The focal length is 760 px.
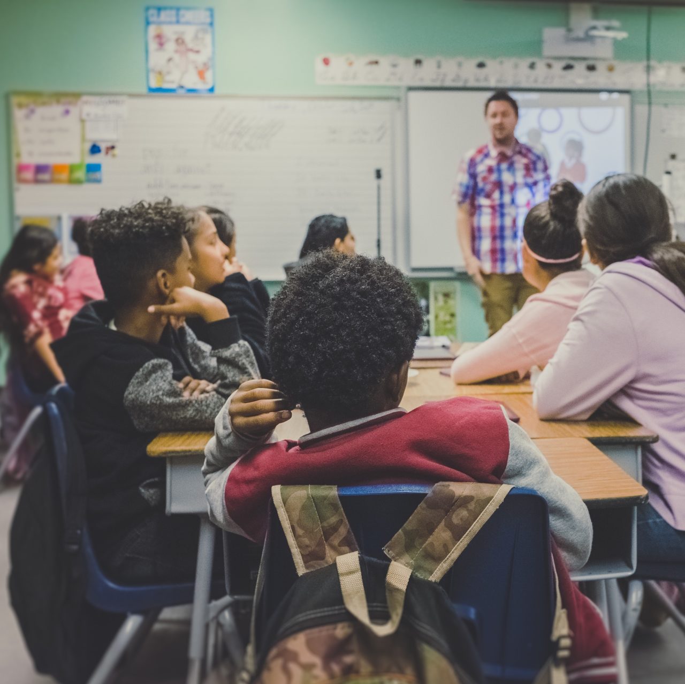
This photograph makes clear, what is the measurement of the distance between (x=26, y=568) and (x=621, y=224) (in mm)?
1436

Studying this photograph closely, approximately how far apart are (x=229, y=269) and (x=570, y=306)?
98 centimetres

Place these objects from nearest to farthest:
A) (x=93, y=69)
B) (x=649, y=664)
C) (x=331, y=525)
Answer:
(x=331, y=525), (x=649, y=664), (x=93, y=69)

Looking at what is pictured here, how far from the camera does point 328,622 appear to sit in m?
0.75

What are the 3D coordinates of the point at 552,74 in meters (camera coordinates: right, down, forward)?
(1.21, -1.53, 4.37)

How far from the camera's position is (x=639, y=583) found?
169 cm

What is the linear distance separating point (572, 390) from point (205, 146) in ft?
10.4

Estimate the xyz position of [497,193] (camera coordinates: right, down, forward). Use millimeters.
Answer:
(854, -817, 4195)

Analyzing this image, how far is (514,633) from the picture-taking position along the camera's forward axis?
88cm

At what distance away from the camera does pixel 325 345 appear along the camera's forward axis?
2.91 ft

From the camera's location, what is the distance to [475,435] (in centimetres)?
88

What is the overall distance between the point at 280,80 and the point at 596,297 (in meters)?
3.13

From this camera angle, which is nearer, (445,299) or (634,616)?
(634,616)

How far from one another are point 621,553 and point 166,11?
12.6 ft

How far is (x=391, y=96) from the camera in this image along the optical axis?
4.30m

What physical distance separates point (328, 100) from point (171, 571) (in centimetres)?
328

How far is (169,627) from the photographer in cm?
220

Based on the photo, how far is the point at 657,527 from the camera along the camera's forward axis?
4.96ft

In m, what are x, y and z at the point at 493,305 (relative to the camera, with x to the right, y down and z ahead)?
(0.84, -0.20, 4.21)

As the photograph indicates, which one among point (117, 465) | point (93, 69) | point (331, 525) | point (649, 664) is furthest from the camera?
point (93, 69)

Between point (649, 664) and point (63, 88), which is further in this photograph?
point (63, 88)

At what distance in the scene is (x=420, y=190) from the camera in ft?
14.3
